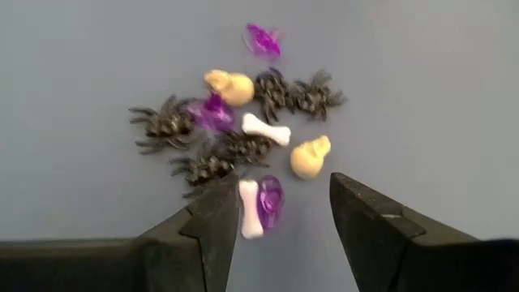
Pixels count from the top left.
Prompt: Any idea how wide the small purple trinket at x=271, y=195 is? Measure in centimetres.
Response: 1.2 cm

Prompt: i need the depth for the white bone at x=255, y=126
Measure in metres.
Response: 0.127 m

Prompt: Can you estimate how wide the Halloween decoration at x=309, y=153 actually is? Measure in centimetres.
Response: 2.1 cm

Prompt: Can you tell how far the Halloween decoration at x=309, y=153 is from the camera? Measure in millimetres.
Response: 124 mm

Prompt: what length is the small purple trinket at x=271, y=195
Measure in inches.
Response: 1.0 in

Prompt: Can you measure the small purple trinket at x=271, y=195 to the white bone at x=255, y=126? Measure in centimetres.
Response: 3.3 cm

